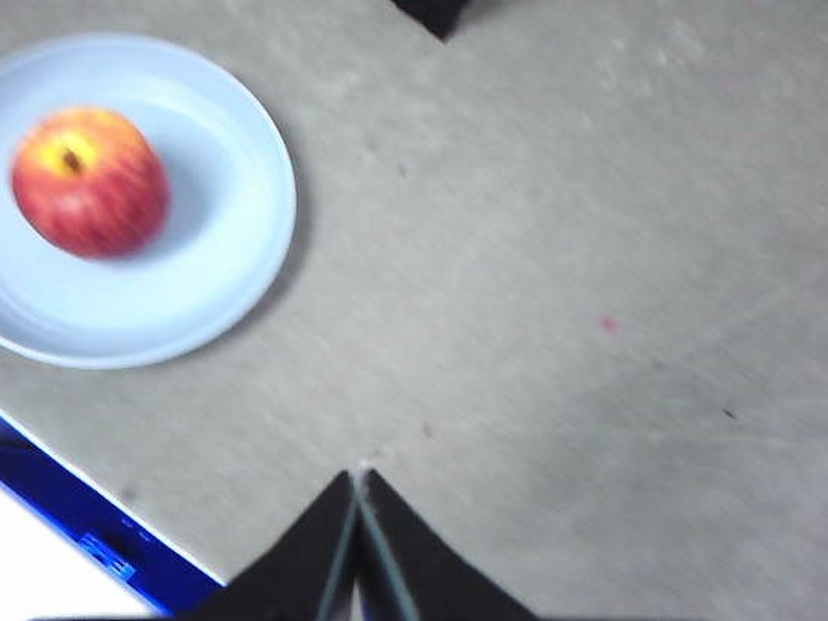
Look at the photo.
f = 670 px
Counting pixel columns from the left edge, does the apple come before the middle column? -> yes
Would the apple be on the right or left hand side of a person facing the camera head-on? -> right
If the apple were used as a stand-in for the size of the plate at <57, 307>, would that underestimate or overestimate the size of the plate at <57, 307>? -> underestimate
